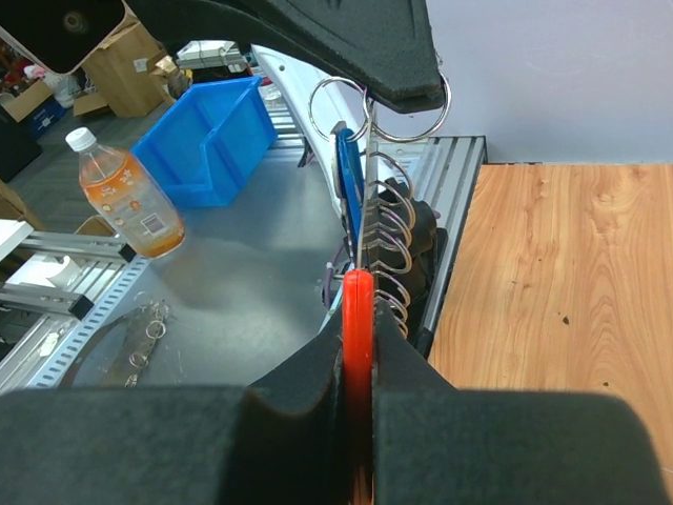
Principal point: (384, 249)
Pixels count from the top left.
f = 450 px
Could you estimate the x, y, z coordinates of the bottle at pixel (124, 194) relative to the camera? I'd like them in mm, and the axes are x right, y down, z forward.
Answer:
(-355, -76, 614)
